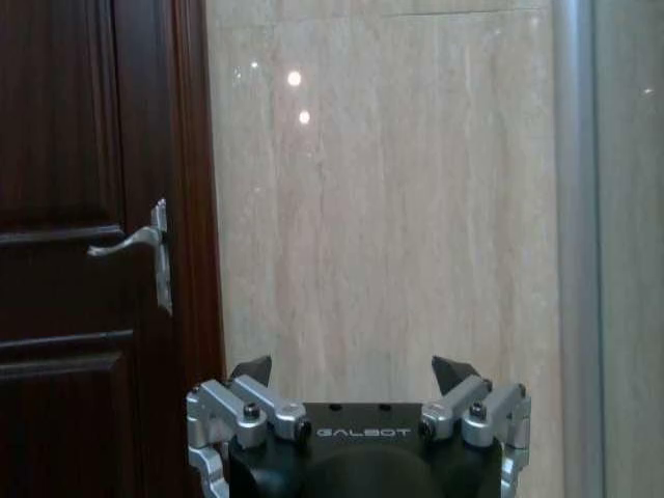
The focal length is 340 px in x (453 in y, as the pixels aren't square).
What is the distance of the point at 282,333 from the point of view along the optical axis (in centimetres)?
49.2

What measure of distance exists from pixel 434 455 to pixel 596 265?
489 mm

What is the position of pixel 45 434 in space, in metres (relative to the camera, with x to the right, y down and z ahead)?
(-0.521, 0.240, 0.585)

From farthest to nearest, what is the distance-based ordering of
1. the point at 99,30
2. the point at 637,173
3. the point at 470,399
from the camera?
the point at 99,30, the point at 637,173, the point at 470,399

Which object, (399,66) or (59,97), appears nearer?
(399,66)

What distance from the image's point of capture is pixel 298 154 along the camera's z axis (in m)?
0.480

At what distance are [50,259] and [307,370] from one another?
48.5cm

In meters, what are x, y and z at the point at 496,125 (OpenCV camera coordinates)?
(0.228, -0.139, 0.481)

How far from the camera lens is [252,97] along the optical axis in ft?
1.562

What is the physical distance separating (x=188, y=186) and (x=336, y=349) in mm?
275

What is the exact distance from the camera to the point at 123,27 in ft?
1.865

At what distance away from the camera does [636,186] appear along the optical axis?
0.432m

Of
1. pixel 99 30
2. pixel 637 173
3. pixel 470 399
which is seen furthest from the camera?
pixel 99 30

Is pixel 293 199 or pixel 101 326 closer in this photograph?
pixel 293 199

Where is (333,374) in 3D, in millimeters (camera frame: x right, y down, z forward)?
(-7, 133, 495)

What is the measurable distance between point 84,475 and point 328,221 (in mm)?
563

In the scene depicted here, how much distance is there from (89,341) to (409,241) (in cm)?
57.3

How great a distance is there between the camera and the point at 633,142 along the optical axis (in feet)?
1.417

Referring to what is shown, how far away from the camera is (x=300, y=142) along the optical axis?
479mm

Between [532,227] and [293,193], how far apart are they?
13.83 inches

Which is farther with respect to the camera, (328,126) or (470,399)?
(328,126)

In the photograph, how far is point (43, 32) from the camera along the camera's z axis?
565 millimetres

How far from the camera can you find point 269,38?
0.472 meters
